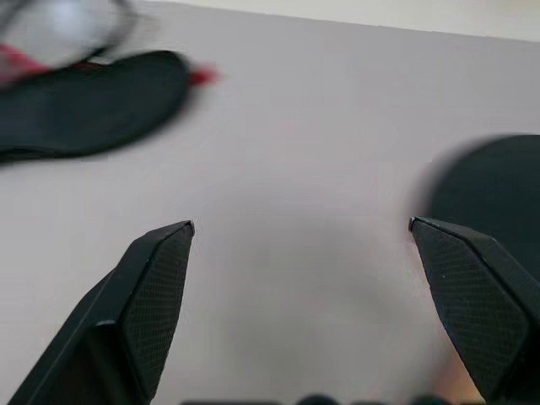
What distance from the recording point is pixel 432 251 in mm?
92

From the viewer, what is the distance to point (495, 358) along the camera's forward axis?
2.60 inches

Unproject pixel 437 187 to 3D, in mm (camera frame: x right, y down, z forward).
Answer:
(116, -10, 224)

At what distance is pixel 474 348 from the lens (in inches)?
2.85

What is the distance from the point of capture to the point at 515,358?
2.41 inches

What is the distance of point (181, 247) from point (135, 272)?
0.025 metres

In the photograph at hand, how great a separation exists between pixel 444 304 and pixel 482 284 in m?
0.018

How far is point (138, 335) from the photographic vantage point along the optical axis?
0.212 ft

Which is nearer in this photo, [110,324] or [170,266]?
[110,324]

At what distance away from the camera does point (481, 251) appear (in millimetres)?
73

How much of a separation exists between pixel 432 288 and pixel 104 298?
0.272ft

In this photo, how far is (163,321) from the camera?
7.7 centimetres

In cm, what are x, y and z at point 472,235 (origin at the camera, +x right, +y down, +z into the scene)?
(4.9, 0.8, 7.9)

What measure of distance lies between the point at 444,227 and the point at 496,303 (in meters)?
0.025

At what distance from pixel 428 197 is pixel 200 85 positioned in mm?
234

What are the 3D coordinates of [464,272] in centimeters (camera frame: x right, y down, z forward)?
(4.6, 1.6, 7.6)

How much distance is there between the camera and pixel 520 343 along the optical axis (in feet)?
0.197

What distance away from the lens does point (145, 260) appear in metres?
0.071
